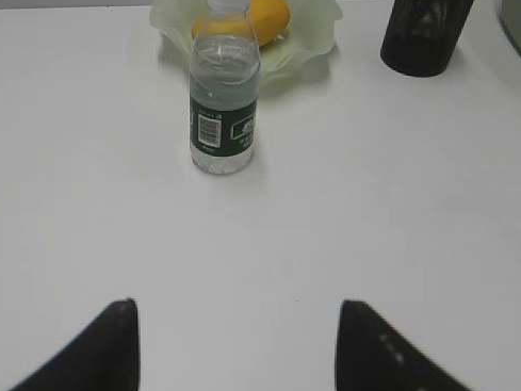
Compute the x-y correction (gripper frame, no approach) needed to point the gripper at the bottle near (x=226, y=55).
Left: 0.4 cm / up: 3.5 cm
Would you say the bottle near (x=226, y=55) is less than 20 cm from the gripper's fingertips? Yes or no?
No
